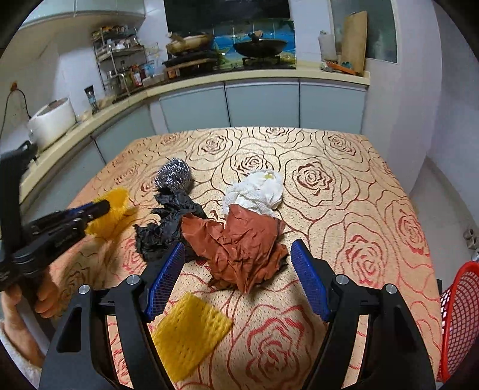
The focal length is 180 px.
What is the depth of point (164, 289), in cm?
8.0
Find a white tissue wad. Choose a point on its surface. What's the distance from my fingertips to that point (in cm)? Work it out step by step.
Where the fingertips would meet: at (239, 247), depth ≈ 12.9 cm
White tissue wad: at (257, 192), depth ≈ 19.3 cm
Ahead = object depth − fingertip depth = 19.3 − 12.9 = 6.4 cm
Right of the fingertips ≈ 2.0 cm
Down from the fingertips ≈ -4.1 cm
Total distance = √(ahead² + right² + down²) = √(6.4² + 2.0² + (-4.1)²) = 7.9 cm
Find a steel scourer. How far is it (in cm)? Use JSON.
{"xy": [174, 177], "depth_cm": 23.3}
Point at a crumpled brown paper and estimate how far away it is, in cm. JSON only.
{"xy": [242, 249], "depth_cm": 12.1}
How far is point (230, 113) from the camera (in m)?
0.86
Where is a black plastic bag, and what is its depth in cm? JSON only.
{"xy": [168, 225], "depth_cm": 15.1}
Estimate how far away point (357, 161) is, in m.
0.27
